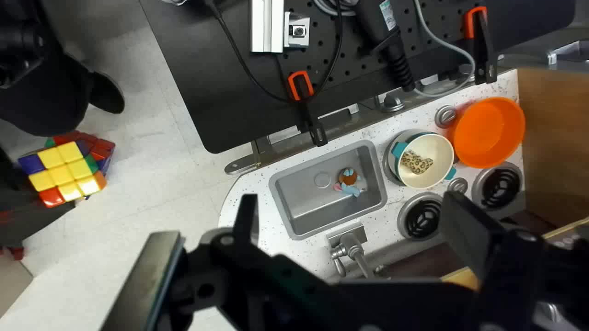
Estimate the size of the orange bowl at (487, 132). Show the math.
True size ≈ 15.0 cm
Edge pixels: (466, 109), (511, 154)
Apparent size = sqrt((511 - 466)^2 + (154 - 109)^2) = 64 px
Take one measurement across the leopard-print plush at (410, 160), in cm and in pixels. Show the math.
True size ≈ 6.8 cm
Edge pixels: (401, 157), (428, 168)
Apparent size = sqrt((428 - 401)^2 + (168 - 157)^2) = 29 px
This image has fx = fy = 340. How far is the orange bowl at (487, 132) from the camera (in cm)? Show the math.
Depth = focal length * true size / apparent size = 340 * 15.0 / 64 = 79.7 cm
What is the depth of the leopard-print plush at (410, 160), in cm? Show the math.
Depth = focal length * true size / apparent size = 340 * 6.8 / 29 = 79.7 cm
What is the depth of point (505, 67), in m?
0.776
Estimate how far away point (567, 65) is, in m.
0.663
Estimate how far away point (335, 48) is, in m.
0.492
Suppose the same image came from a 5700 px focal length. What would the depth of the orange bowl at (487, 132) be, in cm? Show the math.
Depth = focal length * true size / apparent size = 5700 * 15.0 / 64 = 1335.9 cm
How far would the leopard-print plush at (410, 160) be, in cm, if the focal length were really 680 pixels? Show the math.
Depth = focal length * true size / apparent size = 680 * 6.8 / 29 = 159.4 cm
